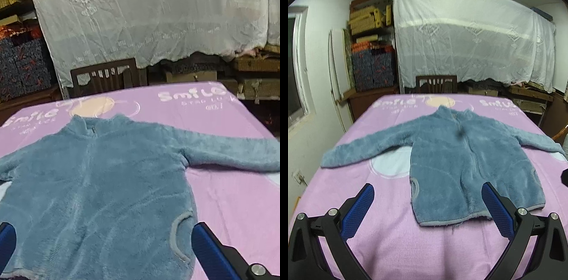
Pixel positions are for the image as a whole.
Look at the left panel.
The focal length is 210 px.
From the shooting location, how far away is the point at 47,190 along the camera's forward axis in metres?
0.35

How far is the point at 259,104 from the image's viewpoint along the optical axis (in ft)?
4.49

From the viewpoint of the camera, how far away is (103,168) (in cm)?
39.3

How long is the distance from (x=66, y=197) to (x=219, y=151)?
0.993 ft

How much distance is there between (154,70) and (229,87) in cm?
53.1

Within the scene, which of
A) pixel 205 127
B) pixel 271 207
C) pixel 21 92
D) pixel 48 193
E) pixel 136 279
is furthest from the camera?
pixel 21 92

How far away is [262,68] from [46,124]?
4.339 ft

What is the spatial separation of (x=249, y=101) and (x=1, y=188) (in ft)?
5.02

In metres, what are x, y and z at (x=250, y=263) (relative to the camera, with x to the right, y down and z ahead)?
(0.145, 0.143, 0.205)

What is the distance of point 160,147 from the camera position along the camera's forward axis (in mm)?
419

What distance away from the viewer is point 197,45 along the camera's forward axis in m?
1.22

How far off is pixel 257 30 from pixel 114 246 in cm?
146.3

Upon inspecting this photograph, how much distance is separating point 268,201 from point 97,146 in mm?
361

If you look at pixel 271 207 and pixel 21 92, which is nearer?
pixel 271 207

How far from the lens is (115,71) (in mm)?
1099

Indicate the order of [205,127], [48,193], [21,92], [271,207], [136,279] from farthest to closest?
1. [21,92]
2. [205,127]
3. [48,193]
4. [271,207]
5. [136,279]

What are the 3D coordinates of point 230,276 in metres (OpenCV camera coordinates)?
(0.039, 0.051, 0.066)

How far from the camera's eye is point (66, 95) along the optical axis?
1.44 meters

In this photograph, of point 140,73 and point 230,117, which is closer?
point 230,117

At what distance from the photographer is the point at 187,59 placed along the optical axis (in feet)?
4.22

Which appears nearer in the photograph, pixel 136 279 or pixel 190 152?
pixel 136 279

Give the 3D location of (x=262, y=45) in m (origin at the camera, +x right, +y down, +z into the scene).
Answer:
(0.825, -0.631, 1.134)

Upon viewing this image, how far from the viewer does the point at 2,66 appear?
1.37 m
